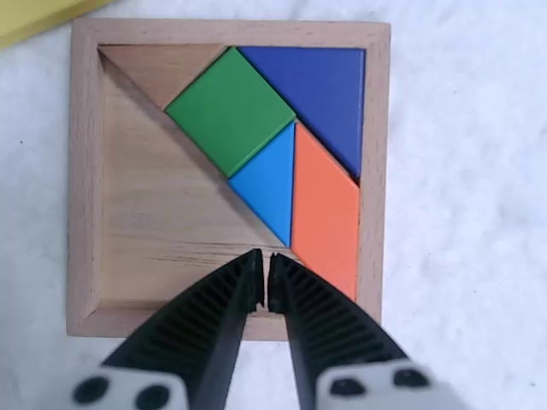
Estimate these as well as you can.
To fit around the green square, the fingers should spread 0.034 m.
The green square is at a depth of 0.141 m.
